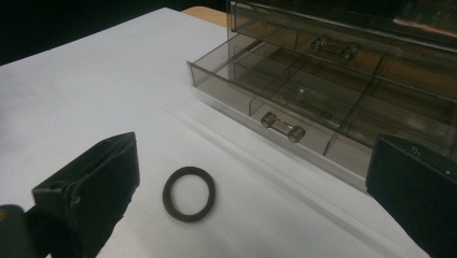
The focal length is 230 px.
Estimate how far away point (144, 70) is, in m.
0.340
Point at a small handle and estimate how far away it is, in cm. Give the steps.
Pixel: (294, 131)
Edges: (263, 116), (302, 137)
Apparent size = sqrt((302 - 263)**2 + (137 - 116)**2) = 44 px
Actual size ~ 3.4 cm
Depth = focal length * actual size / apparent size = 230 * 3.4 / 44 = 17.8 cm
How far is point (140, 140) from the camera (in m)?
0.245
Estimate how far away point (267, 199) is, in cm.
19.4
